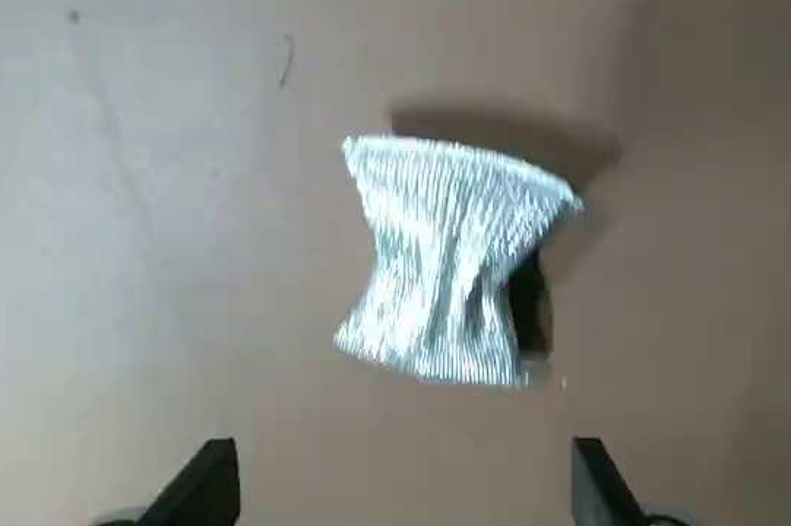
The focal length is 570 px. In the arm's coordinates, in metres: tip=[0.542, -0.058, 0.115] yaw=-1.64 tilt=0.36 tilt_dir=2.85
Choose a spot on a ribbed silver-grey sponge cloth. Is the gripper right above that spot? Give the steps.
Ribbed silver-grey sponge cloth: at (446, 259)
Where the gripper would land: (436, 286)
Offset right in the image ≈ 0.004 m
Offset up in the image ≈ 0.012 m
Image right, in the arm's axes = (cos(yaw), sin(yaw)) = (cos(-1.64), sin(-1.64)) = (-0.069, -0.998)
Image up, in the arm's axes = (-sin(yaw), cos(yaw)) = (0.998, -0.069)
Move = offset right * image right + offset up * image up = 0.004 * (-0.069, -0.998) + 0.012 * (0.998, -0.069) = (0.012, -0.005) m
New position = tip + move = (0.542, -0.058) + (0.012, -0.005) = (0.554, -0.063) m
Distance to move = sqrt(0.012^2 + (-0.005)^2) = 0.013 m
Lined up (within 0.02 m)? 0.013 < 0.02, so yes
